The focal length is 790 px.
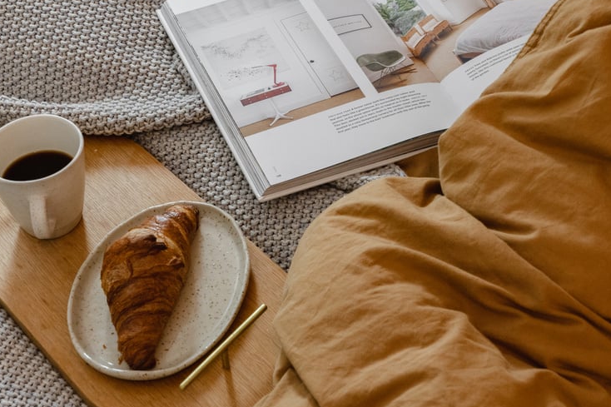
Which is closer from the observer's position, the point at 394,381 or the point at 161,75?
the point at 394,381

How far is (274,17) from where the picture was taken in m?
0.84

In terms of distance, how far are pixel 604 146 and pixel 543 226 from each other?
7 centimetres

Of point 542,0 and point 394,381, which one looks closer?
point 394,381

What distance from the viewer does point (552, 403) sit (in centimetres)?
50

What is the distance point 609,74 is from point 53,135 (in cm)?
44

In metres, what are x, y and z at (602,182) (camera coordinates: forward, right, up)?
(0.57, 0.20, 0.01)

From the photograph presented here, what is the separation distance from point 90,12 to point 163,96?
0.41 feet

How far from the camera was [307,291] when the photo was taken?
578 mm

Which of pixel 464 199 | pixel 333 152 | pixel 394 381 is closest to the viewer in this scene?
pixel 394 381

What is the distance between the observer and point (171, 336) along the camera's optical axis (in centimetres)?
64

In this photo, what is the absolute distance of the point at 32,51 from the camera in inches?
31.1

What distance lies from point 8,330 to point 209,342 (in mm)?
174

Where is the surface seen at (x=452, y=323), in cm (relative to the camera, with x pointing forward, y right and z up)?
(53, 10, -8)

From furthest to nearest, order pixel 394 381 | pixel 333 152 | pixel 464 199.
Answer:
pixel 333 152, pixel 464 199, pixel 394 381

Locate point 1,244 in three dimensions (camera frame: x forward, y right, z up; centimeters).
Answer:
(69, -27, -4)

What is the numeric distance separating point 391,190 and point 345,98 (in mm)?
180

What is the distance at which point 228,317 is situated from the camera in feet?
2.10

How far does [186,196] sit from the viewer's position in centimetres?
74

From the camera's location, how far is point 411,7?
2.77 ft

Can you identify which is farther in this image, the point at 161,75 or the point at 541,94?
the point at 161,75

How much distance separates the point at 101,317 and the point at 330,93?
0.32 metres

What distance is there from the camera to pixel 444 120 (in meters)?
0.77
